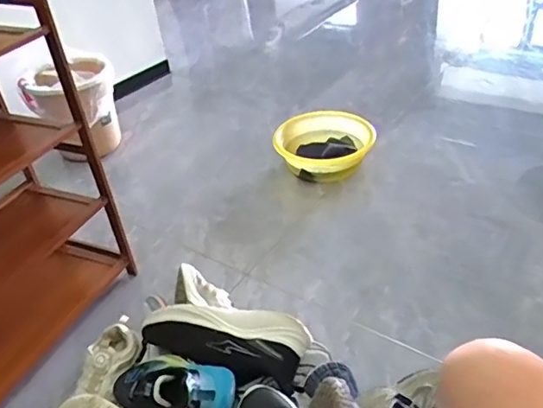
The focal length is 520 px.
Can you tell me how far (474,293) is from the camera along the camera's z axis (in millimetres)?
1136

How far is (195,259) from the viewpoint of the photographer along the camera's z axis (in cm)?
126.7

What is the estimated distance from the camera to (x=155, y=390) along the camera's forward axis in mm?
792

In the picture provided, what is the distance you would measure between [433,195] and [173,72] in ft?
4.021

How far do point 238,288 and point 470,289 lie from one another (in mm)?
522

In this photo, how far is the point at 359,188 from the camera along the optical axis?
146.7cm

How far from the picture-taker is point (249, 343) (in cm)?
83.5

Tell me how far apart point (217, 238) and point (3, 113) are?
535 millimetres

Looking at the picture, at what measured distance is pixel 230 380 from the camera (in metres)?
0.808

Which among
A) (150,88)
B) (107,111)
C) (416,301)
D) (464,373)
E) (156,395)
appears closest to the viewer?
(464,373)

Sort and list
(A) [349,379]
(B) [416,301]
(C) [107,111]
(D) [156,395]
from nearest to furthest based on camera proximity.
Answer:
(D) [156,395] → (A) [349,379] → (B) [416,301] → (C) [107,111]

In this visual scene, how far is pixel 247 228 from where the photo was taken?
4.236 feet

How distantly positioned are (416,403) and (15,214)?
0.899 metres

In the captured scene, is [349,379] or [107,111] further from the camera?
[107,111]

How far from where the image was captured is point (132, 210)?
145.9 cm

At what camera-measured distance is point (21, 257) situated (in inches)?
46.43

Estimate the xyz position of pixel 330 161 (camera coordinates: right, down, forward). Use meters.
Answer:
(0.158, -0.114, 1.377)

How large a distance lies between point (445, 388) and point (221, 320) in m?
0.452

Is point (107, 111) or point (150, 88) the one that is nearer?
point (107, 111)

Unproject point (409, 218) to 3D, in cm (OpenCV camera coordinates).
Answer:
(35.9, 3.7, 132.5)

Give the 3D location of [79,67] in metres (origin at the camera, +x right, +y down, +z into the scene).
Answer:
(-0.591, -0.420, 1.624)

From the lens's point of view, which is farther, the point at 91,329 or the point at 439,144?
the point at 439,144

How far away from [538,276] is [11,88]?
4.886 feet
